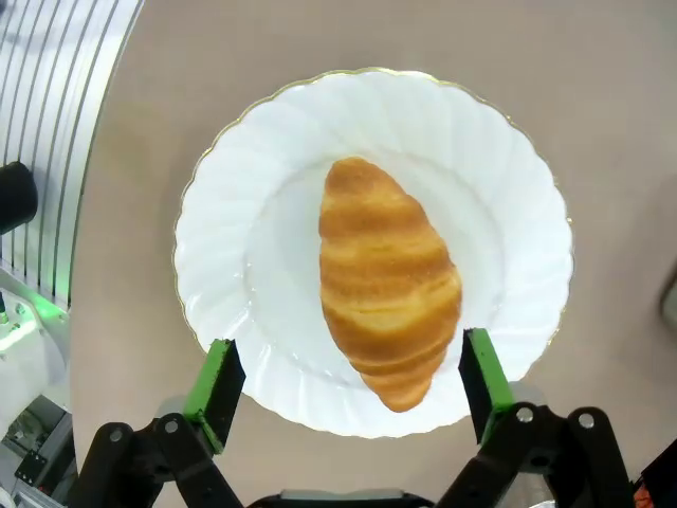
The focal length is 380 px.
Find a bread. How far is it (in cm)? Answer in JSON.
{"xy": [388, 275], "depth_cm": 16.3}
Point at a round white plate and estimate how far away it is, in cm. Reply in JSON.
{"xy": [248, 238], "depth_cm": 19.9}
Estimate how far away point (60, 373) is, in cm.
46.5
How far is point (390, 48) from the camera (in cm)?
16.4
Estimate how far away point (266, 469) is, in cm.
29.2
